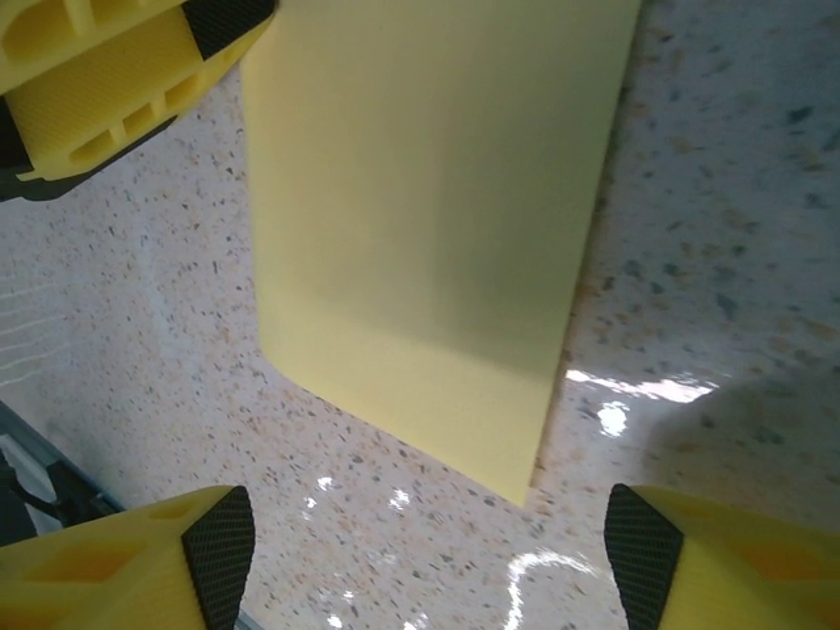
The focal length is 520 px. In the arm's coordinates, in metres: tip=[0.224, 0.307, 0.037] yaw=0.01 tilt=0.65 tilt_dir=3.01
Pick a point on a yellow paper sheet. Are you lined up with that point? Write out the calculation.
Yellow paper sheet: pixel (427, 137)
Going straight down, the gripper lands at: (508, 435)
Gap right in the image ≈ -0.021 m
Gap up in the image ≈ 0.062 m
Image right, in the arm's axes = (cos(yaw), sin(yaw)) = (cos(0.01), sin(0.01)) = (1.000, 0.010)
Image up, in the arm's axes = (-sin(yaw), cos(yaw)) = (-0.010, 1.000)
Move = gap right * image right + gap up * image up = -0.021 * (1.000, 0.010) + 0.062 * (-0.010, 1.000) = (-0.022, 0.062) m
Target = tip + move = (0.224, 0.307) + (-0.022, 0.062) = (0.202, 0.369) m
Distance to move = sqrt((-0.022)^2 + 0.062^2) = 0.066 m
Lined up (within 0.02 m)? 0.066 >= 0.02, so no
